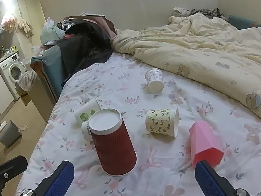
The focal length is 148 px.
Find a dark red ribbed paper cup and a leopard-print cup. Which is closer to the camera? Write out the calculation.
Dark red ribbed paper cup: at (114, 142), depth ≈ 25.3 cm
Leopard-print cup: at (162, 122), depth ≈ 33.0 cm
Depths: 25.3 < 33.0
Answer: dark red ribbed paper cup
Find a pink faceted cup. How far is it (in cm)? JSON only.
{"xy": [205, 144], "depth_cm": 25.3}
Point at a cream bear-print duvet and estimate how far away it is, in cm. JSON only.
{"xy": [236, 61], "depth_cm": 46.4}
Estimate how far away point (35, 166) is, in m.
0.325
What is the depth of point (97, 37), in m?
1.077
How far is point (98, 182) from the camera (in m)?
0.294
